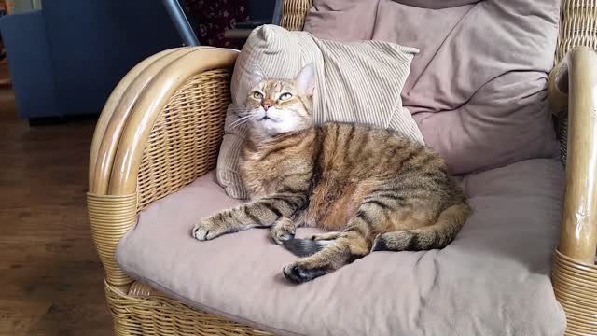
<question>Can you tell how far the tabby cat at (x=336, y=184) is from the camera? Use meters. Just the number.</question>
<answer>1.358</answer>
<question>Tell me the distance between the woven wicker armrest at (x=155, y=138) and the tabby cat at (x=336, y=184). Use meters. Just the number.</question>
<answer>0.338</answer>
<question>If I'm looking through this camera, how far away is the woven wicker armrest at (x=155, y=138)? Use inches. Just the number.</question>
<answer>50.6</answer>
